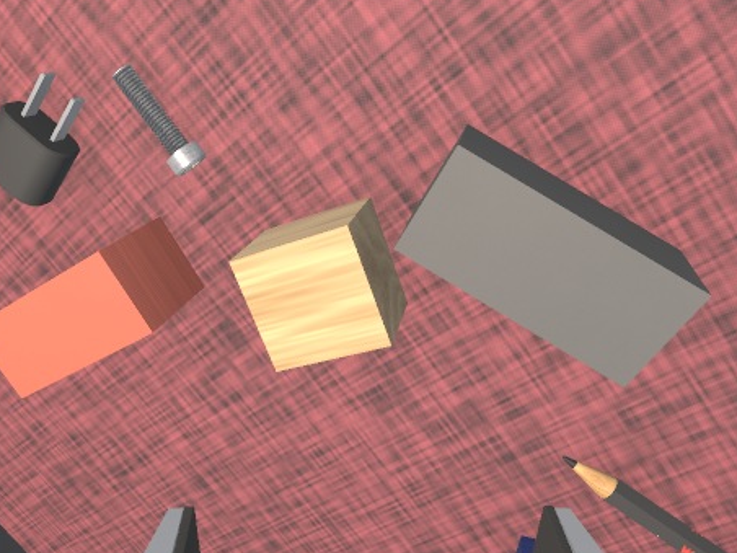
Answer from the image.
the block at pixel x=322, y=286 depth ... 19.8 centimetres.
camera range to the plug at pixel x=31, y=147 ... 21.9 centimetres.
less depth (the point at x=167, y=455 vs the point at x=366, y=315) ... The point at x=366, y=315.
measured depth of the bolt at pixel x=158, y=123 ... 21.6 centimetres.
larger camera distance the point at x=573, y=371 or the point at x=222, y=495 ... The point at x=222, y=495.
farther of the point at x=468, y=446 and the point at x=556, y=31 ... The point at x=468, y=446.
